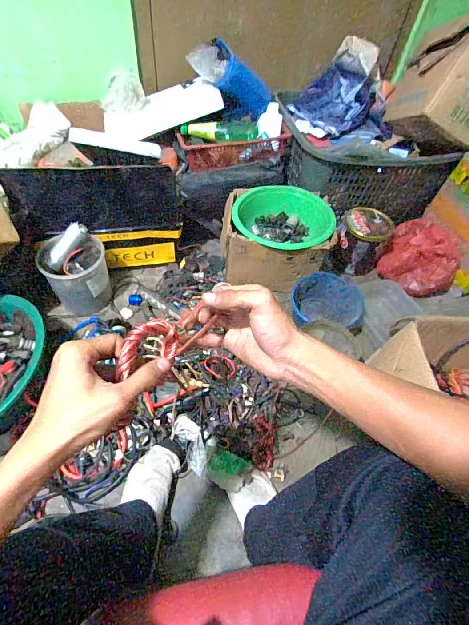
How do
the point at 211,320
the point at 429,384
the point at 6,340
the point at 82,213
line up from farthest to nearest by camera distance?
the point at 82,213, the point at 6,340, the point at 429,384, the point at 211,320

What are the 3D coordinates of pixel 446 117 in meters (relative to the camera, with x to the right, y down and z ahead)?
(0.563, -0.519, 0.960)

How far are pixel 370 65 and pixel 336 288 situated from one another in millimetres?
677

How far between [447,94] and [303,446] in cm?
97.1

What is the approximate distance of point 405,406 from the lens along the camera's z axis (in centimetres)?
31.1

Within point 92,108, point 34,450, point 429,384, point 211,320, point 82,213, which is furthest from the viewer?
point 92,108

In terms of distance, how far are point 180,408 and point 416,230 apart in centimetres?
91.1

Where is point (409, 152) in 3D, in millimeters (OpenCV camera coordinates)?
(523, -480, 1074)

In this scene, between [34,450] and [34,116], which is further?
[34,116]

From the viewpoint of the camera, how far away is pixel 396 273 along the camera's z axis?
1.10 m

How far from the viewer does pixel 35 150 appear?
912 millimetres

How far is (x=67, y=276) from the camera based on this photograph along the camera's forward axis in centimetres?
83.8

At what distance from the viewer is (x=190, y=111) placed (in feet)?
3.21

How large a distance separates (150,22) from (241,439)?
112.1 cm

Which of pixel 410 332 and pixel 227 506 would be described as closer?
pixel 227 506

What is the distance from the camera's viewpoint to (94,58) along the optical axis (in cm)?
94.8

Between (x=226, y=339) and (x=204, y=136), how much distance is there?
0.81m

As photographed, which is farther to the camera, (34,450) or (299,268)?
(299,268)

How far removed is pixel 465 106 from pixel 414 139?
0.13 metres

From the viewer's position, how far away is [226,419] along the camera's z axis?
77.0 cm

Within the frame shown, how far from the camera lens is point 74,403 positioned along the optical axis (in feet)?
0.90

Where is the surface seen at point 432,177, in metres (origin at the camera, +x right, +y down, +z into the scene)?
(0.597, -0.407, 1.085)

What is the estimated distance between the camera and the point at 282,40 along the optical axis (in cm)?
116.4
